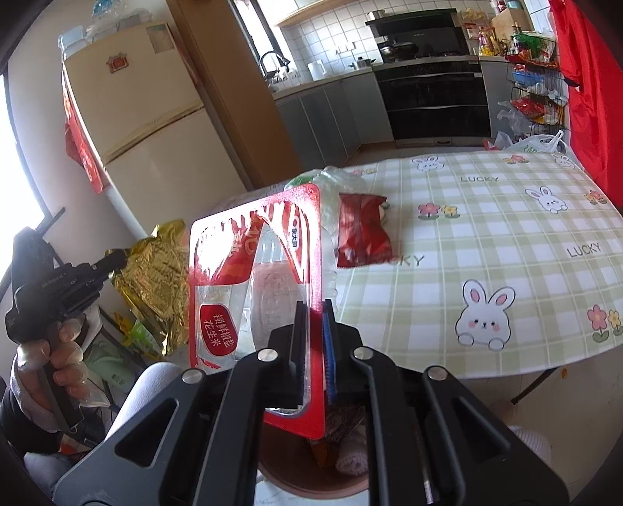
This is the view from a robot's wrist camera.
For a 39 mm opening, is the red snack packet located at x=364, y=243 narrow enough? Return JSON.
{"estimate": false}
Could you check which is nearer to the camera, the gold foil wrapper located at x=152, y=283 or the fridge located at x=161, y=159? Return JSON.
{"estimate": "gold foil wrapper"}
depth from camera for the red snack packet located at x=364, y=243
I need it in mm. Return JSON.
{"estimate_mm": 367}
